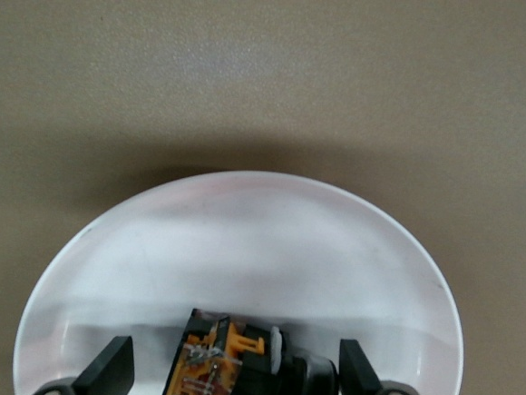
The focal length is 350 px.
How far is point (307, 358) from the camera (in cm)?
13.8
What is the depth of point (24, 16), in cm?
12.0
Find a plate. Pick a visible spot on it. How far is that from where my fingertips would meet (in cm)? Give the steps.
Where the fingertips would meet: at (239, 347), depth ≈ 16.4 cm
Plate: at (293, 253), depth ≈ 14.9 cm
Forward = object depth − fingertip depth = 14.9 − 16.4 = -1.5 cm
Right of the fingertips ≈ 2.4 cm
Down from the fingertips ≈ -4.5 cm
Distance = √(forward² + right² + down²) = √((-1.5)² + 2.4² + (-4.5)²) = 5.3 cm
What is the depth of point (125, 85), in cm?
12.8
